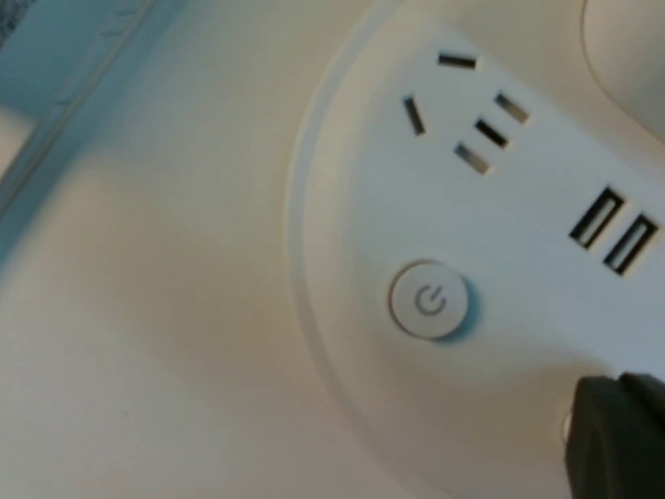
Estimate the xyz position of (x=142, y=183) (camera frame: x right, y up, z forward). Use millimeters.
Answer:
(-45, 16, 154)

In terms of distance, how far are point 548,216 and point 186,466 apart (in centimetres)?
10.1

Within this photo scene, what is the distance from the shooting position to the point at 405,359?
121mm

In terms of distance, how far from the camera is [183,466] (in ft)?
0.50

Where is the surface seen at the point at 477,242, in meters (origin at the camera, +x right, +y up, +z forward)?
(0.028, 0.001, 0.121)

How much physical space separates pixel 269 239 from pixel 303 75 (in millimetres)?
41

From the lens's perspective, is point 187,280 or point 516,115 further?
point 187,280

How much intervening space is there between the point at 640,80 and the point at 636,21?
0.01 metres

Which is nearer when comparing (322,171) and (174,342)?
(322,171)

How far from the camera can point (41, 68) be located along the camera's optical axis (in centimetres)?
15.5

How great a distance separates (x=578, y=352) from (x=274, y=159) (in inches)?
3.23

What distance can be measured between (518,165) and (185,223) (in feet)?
0.26

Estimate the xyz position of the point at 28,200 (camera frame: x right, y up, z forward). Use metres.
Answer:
(-0.072, 0.012, 0.155)

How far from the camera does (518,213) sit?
0.12 m

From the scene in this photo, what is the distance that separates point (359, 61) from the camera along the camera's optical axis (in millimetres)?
124

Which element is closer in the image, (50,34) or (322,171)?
(322,171)

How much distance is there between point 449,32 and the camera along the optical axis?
0.12 meters

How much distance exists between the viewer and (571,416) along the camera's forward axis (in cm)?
11.9

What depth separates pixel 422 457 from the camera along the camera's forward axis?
0.402 feet

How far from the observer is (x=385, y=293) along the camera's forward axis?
121mm

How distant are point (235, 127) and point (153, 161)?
0.02 m
